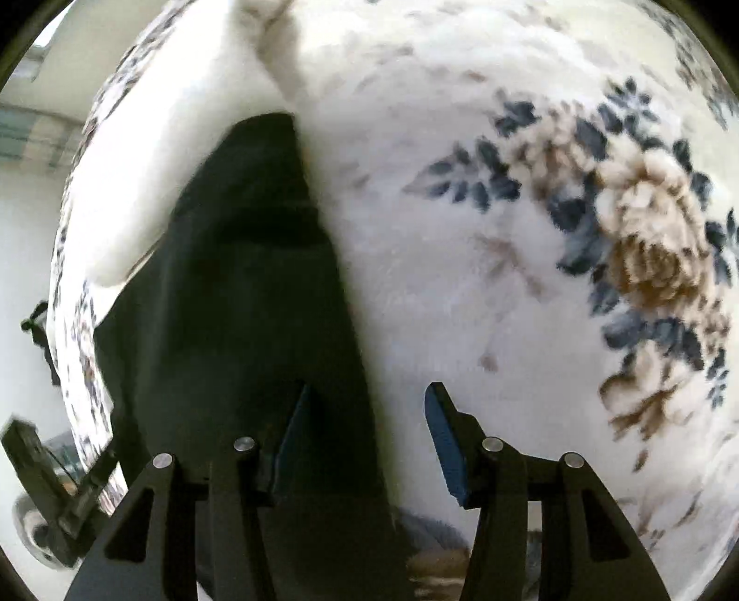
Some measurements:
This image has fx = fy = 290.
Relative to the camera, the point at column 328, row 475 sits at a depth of 0.11 m.
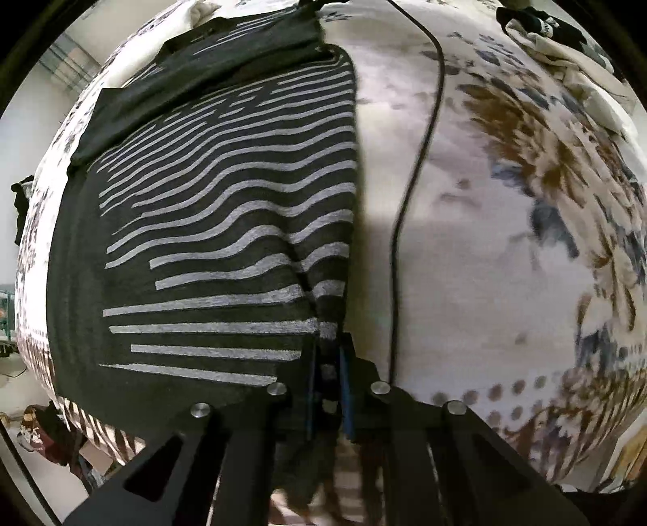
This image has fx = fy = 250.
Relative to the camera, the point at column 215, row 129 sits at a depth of 0.20 m.
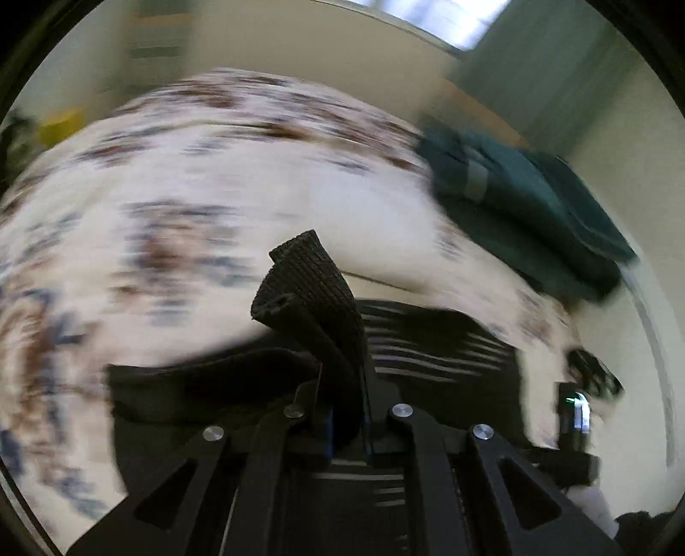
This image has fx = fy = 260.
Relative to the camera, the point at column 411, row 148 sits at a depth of 0.81 m.
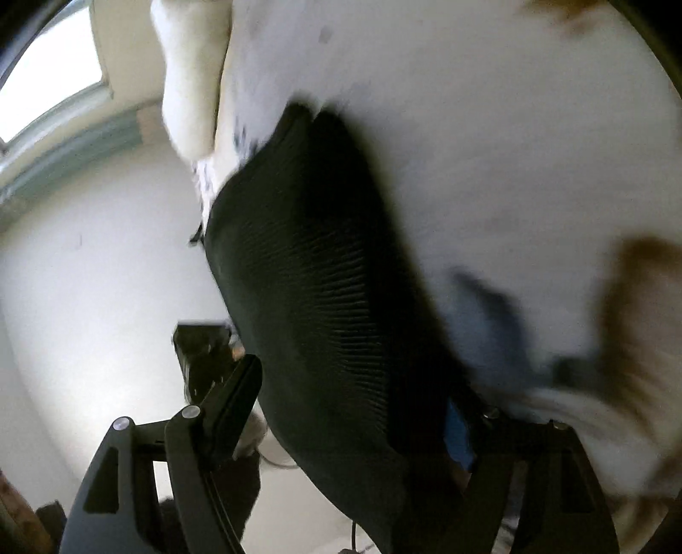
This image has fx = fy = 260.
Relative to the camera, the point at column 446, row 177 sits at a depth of 0.07 m.
